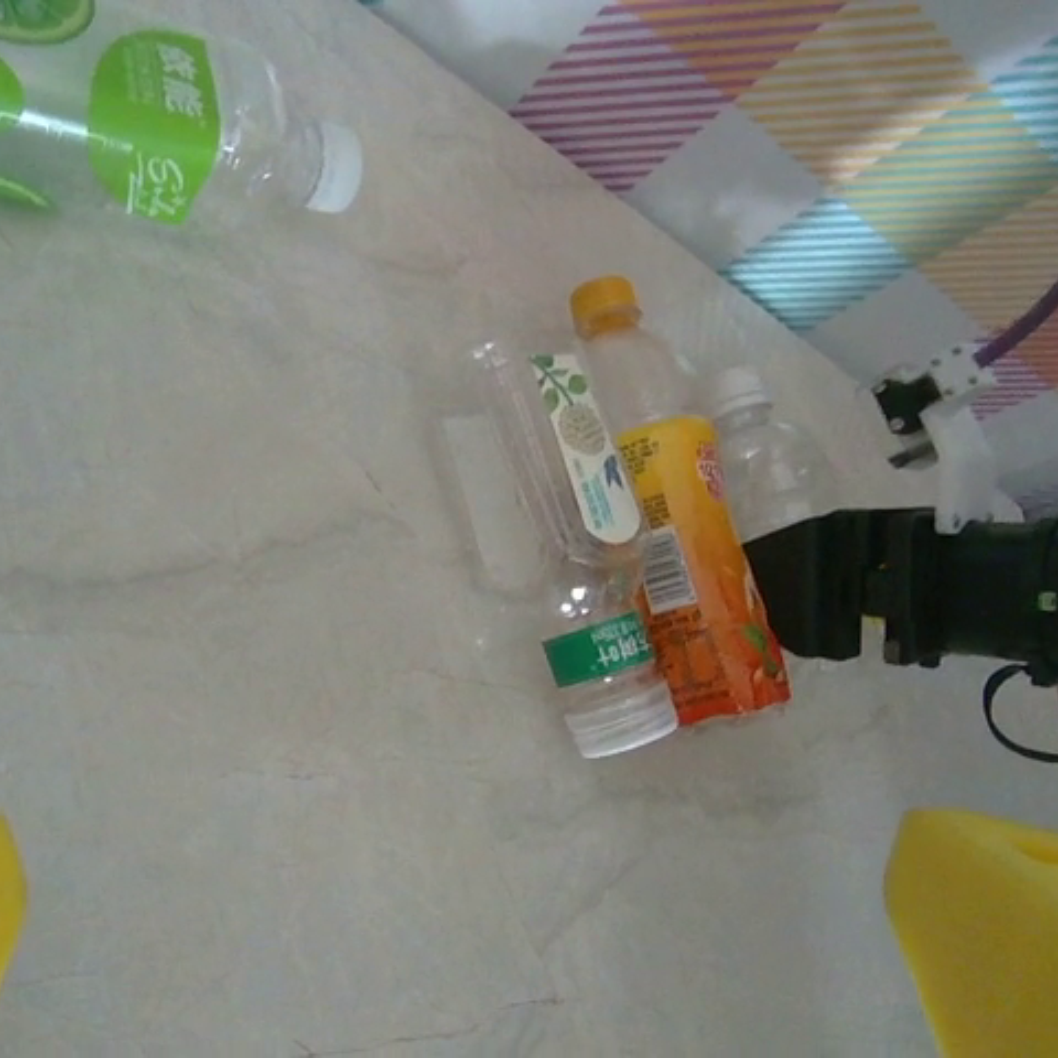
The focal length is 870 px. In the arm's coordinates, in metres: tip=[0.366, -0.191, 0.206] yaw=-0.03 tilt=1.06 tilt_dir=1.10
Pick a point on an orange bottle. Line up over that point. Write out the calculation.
Orange bottle: pixel (699, 563)
Going straight down, the gripper lands at: (27, 912)
Error right in the picture ≈ 0.211 m
Error up in the picture ≈ 0.130 m
Picture right, in the arm's axes = (cos(yaw), sin(yaw)) = (cos(-0.03), sin(-0.03)) = (1.000, -0.030)
Picture up, in the arm's axes = (-sin(yaw), cos(yaw)) = (0.030, 1.000)
Move = error right × picture right + error up × picture up = 0.211 × (1.000, -0.030) + 0.130 × (0.030, 1.000) = (0.215, 0.124) m
Goal = tip + move = (0.366, -0.191) + (0.215, 0.124) = (0.581, -0.067) m
Distance to move = √(0.215² + 0.124²) = 0.248 m
Lined up to begin with (within 0.02 m)? 0.248 ≥ 0.02, so no
